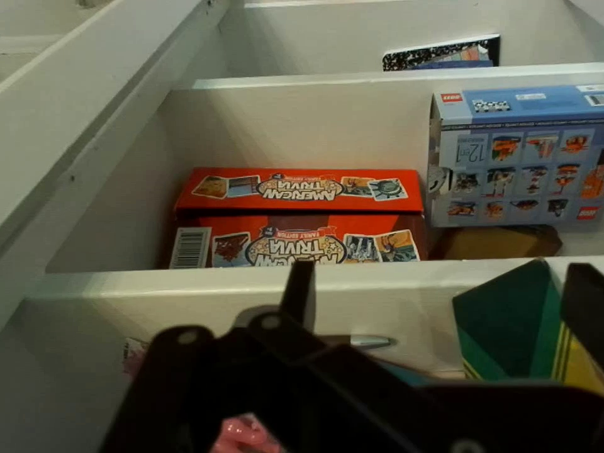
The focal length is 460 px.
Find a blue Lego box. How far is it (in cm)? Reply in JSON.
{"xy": [533, 161], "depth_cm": 46.1}
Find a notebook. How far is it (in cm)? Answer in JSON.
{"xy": [447, 53], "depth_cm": 72.2}
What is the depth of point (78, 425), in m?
0.354
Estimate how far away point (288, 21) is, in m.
0.705
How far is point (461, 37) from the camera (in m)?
0.717
